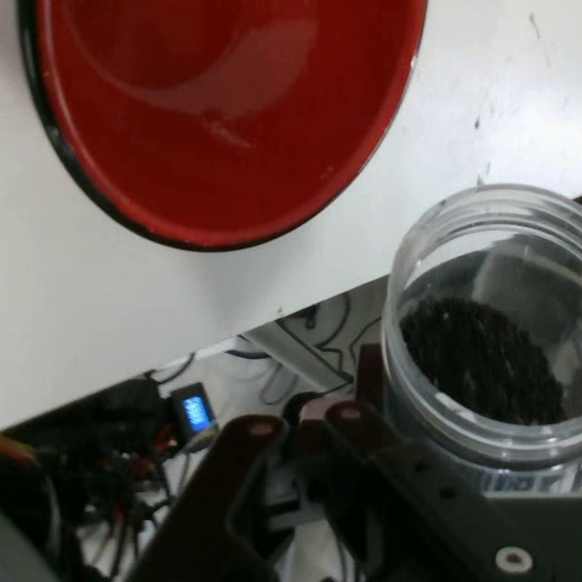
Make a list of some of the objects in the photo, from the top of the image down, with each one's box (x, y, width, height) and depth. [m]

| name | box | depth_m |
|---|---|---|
| red bowl | [21, 0, 406, 250] | 0.278 |
| black digital display device | [169, 383, 48, 69] | 0.736 |

